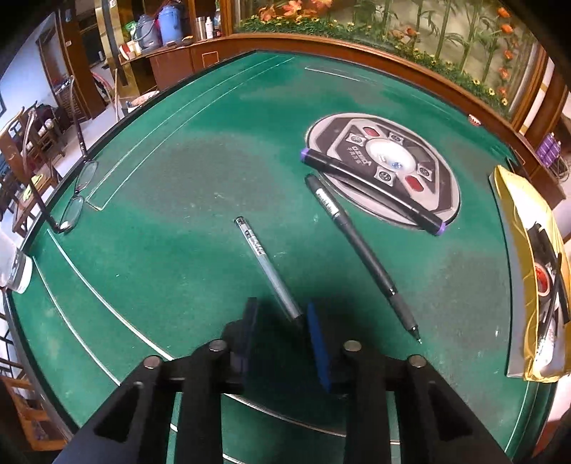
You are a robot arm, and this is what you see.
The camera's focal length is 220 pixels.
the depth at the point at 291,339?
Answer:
From the look of it, the point at 291,339 is 126 millimeters from the camera.
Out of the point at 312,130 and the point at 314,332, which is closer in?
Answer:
Checking the point at 312,130 against the point at 314,332, the one with less depth is the point at 314,332.
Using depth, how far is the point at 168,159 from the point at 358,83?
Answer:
The point at 168,159 and the point at 358,83 sit about 377 millimeters from each other.
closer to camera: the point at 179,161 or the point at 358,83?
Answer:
Between the point at 358,83 and the point at 179,161, the nearer to the camera turns out to be the point at 179,161.
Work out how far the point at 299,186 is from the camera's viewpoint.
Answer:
The range from the camera to the point at 299,186 is 183 millimeters.
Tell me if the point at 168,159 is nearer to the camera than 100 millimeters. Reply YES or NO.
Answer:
NO
